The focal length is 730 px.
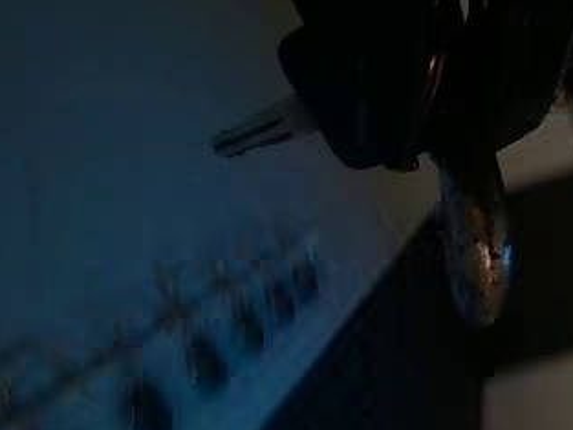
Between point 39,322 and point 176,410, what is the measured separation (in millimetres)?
65

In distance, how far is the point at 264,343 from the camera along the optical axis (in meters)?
0.33

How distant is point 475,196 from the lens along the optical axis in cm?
9.4

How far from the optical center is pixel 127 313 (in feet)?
0.82

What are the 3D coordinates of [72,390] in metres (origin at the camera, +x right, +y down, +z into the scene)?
(-0.060, 0.050, 0.213)

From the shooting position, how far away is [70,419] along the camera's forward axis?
0.21 m

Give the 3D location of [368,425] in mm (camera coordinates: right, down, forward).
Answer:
(49, 125, 422)

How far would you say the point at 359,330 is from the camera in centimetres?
45.8

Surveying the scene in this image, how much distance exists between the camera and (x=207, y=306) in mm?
297

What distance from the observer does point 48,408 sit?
20.4cm

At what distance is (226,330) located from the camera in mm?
304

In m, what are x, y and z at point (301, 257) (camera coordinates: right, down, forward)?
(0.009, 0.024, 0.403)

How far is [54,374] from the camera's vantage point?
21.0 cm
